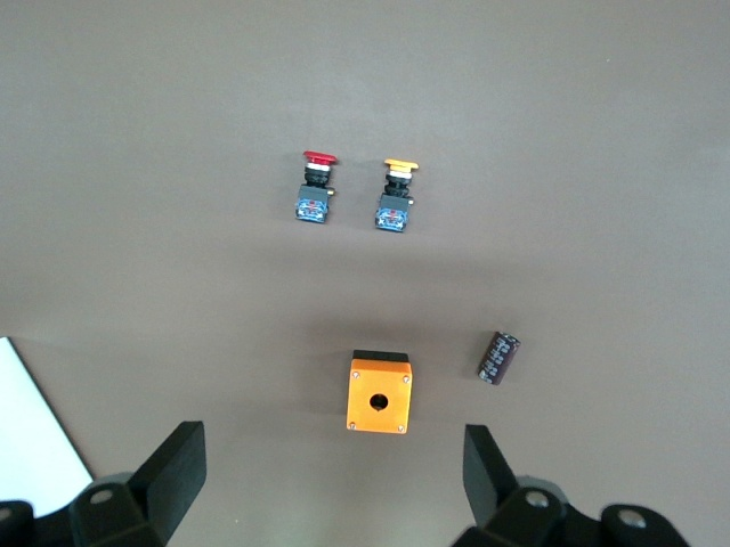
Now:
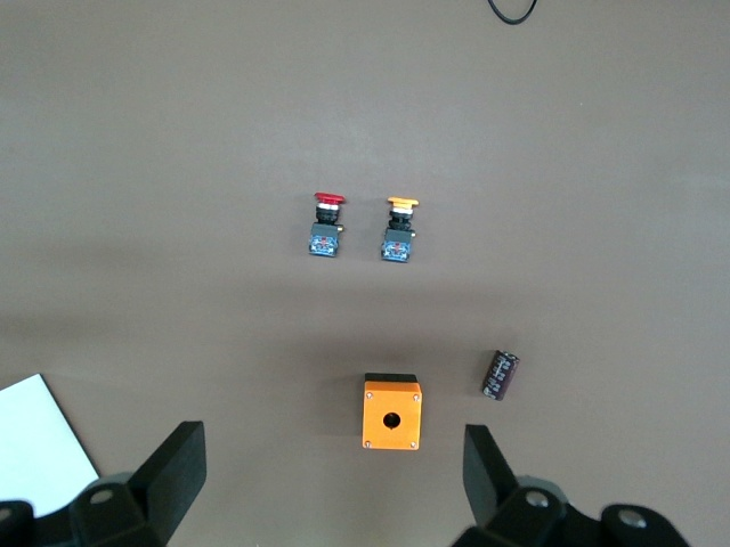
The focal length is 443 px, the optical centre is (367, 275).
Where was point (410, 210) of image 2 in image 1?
[408, 174]
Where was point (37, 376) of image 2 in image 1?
[4, 340]
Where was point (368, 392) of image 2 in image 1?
[355, 371]
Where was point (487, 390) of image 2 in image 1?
[483, 373]
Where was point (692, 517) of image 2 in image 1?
[692, 513]
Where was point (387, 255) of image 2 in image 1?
[381, 224]
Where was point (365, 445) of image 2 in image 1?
[349, 426]
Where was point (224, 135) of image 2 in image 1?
[205, 82]
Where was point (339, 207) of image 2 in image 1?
[330, 169]
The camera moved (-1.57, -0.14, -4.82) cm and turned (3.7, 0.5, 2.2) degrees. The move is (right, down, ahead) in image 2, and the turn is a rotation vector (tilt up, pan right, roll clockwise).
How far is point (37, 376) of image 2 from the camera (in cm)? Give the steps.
In image 1: (4, 340)
Lens distortion: small
Corrected for the turn = (4, 340) rotated by (-3.7, -0.5, -2.2) degrees = (-4, 384)
Parallax in x = -4 - 37 = -41 px
Pixels from centre = -4 - 367 = -371 px
Depth = (focal length · move right - pixels from centre · move ahead) / parallax = (443 · (-1.57) - (-371) · (-4.82)) / (-41) = (-695.51 - 1788.22) / (-41) = -2483.73 / (-41) = 60.6 cm
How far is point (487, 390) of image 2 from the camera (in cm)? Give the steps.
In image 1: (483, 373)
Lens distortion: small
Corrected for the turn = (483, 373) rotated by (-3.7, -0.5, -2.2) degrees = (485, 399)
Parallax in y = 399 - 390 = 9 px, too small to triangulate
Estimated depth ≈ 59.6 cm
